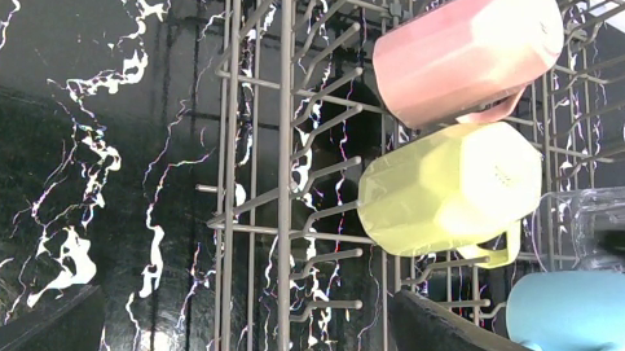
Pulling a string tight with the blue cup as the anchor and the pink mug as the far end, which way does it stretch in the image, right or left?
left
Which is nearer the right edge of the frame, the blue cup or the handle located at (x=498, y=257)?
the blue cup
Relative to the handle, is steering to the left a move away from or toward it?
away from
